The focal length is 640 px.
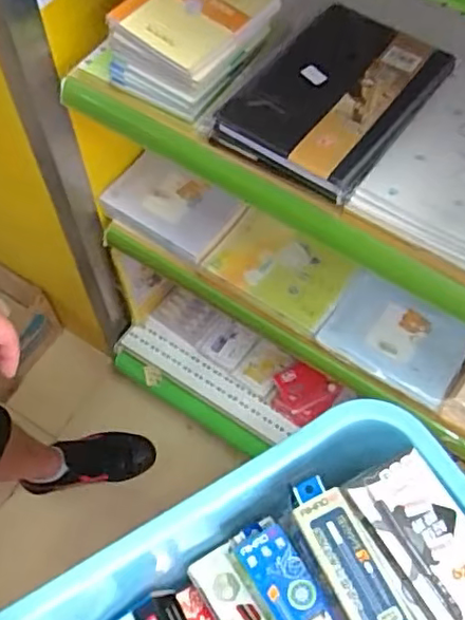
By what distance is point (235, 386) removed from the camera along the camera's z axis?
116.9cm

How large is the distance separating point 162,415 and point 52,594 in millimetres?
813

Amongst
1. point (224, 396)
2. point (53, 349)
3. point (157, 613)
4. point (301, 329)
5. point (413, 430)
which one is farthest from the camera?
point (53, 349)

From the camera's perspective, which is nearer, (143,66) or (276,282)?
(143,66)

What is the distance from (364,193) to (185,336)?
0.682 metres

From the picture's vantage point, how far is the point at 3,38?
2.328 feet

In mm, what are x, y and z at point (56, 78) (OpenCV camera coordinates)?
(-193, -253, 719)

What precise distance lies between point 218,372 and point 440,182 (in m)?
0.675

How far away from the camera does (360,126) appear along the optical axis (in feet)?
1.955

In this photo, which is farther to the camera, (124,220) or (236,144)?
(124,220)

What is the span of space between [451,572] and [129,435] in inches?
33.32

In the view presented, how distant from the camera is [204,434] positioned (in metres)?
1.280

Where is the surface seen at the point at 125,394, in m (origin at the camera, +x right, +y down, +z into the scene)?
(-0.224, 0.177, 1.337)

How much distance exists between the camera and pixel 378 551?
0.523m

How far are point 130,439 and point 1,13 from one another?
0.802 m

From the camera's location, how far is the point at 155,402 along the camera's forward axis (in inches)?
52.35

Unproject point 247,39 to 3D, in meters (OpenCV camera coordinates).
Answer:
(0.015, -0.267, 0.649)

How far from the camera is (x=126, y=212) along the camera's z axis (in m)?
0.923

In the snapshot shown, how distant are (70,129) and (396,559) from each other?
616 mm

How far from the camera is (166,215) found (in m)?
0.947

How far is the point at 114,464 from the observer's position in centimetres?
121.5

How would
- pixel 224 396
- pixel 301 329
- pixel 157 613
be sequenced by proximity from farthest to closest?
pixel 224 396 > pixel 301 329 > pixel 157 613

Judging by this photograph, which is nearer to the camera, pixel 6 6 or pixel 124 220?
pixel 6 6
